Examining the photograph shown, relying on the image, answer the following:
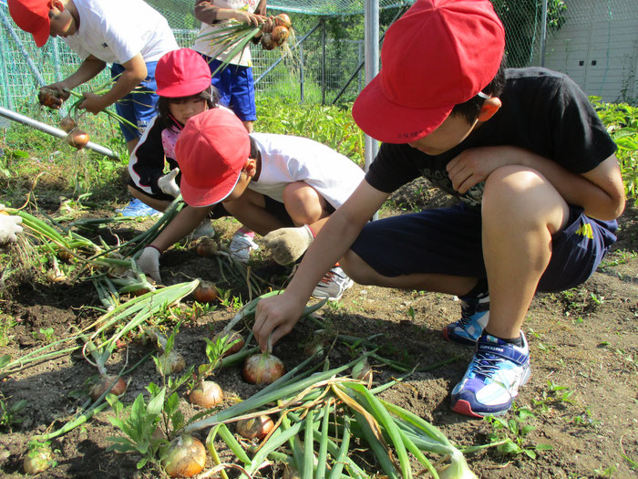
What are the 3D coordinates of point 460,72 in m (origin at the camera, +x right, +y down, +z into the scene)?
(0.29, -0.34, 1.02)

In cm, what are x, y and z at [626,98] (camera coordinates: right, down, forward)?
(540, -247, 866)

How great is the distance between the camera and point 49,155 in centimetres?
323

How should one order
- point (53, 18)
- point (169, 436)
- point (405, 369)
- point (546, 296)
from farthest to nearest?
1. point (53, 18)
2. point (546, 296)
3. point (405, 369)
4. point (169, 436)

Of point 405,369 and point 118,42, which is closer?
point 405,369

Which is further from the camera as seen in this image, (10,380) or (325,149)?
(325,149)

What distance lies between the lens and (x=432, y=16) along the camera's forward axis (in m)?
1.02

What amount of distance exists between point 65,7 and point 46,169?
3.55ft

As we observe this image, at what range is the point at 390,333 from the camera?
1685mm

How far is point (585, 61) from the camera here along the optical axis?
953cm

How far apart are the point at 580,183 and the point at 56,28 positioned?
247 centimetres

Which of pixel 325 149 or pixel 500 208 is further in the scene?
pixel 325 149

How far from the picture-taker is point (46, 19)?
2.35 m

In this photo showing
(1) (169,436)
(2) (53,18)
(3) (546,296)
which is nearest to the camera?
(1) (169,436)

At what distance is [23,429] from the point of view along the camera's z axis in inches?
48.9

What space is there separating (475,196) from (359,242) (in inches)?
16.1

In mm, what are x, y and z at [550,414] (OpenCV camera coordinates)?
(598, 453, 1276)

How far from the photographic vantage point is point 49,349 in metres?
1.58

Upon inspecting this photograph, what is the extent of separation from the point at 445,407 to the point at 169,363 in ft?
2.52

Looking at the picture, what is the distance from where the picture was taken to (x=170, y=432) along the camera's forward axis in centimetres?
114

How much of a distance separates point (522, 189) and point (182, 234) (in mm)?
1482

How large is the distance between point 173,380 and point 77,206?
6.31 ft

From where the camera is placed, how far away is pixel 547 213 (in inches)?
48.4
